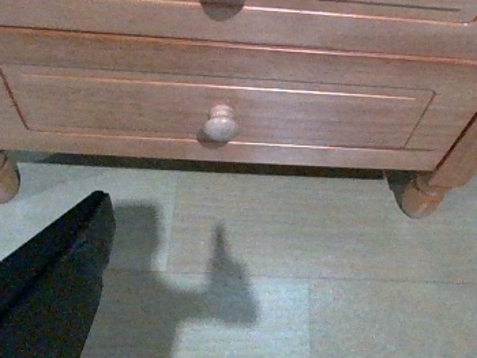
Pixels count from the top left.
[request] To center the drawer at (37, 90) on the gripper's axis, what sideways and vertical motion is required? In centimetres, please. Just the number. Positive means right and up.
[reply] (-17.2, -10.7)
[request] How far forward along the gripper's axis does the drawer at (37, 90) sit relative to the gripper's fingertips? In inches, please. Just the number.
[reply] 9.6
